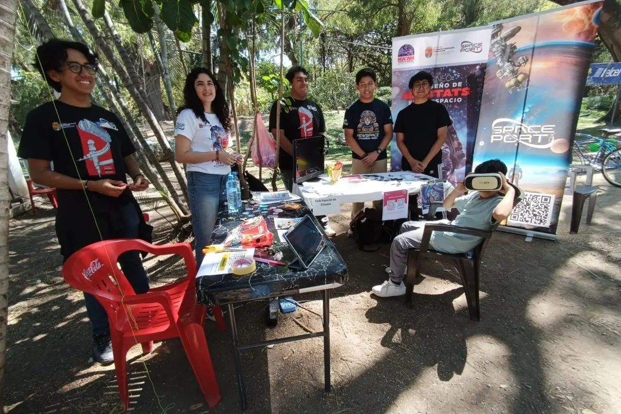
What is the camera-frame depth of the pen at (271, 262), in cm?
150.3
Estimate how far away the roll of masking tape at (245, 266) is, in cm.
140.1
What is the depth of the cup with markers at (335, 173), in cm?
292.6
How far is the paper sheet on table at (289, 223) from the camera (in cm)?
199.0
